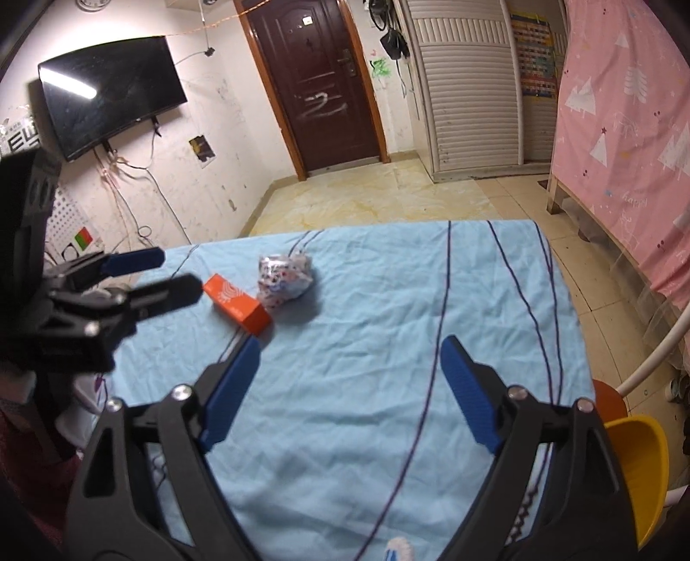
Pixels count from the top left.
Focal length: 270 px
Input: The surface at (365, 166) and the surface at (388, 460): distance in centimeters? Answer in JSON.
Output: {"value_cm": 250.5}
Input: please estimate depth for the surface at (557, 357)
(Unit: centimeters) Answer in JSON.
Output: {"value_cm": 13.1}
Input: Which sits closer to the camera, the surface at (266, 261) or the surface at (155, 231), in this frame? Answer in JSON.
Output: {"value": "surface at (266, 261)"}
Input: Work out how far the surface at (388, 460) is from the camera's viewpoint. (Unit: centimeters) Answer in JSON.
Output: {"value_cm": 12.2}
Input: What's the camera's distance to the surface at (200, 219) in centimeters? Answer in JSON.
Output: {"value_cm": 144.3}
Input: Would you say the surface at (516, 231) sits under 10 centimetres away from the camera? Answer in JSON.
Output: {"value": false}
